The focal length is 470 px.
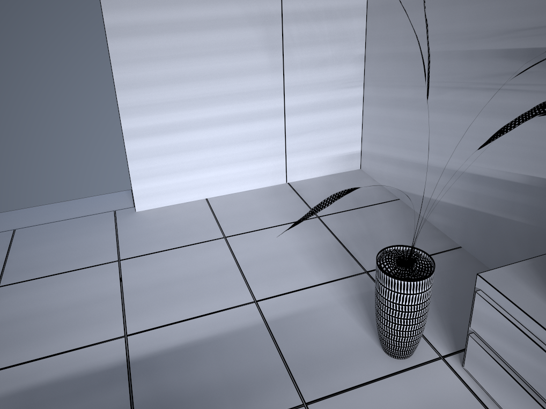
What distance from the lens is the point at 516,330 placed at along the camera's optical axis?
5.19 feet

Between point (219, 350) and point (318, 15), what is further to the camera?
point (318, 15)

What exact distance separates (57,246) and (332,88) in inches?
79.6

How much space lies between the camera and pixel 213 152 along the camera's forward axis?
313 cm

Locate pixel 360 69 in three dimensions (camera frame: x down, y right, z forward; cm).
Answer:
(-94, 61, 322)

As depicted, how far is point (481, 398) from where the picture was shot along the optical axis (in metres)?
1.83

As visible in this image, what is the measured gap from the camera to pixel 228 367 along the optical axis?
1.99 m

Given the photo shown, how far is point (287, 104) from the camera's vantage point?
3153 mm

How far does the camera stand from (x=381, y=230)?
9.33ft

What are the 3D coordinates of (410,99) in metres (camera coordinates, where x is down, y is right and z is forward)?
(-0.63, 0.83, 2.80)

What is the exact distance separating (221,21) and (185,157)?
0.90 metres

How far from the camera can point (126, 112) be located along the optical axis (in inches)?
111

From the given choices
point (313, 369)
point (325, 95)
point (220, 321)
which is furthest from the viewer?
point (325, 95)

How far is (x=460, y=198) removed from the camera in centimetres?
258

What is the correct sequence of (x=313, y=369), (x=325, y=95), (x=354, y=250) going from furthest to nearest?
1. (x=325, y=95)
2. (x=354, y=250)
3. (x=313, y=369)

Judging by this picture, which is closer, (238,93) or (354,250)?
(354,250)

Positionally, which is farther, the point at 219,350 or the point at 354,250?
the point at 354,250

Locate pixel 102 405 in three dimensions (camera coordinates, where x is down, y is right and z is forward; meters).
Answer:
(0.75, -0.64, 1.86)

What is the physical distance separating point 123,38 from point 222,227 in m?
1.26

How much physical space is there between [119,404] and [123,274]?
0.82m

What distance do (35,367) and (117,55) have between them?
165 cm

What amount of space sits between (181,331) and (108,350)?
0.31m

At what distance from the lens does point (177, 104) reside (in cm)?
290
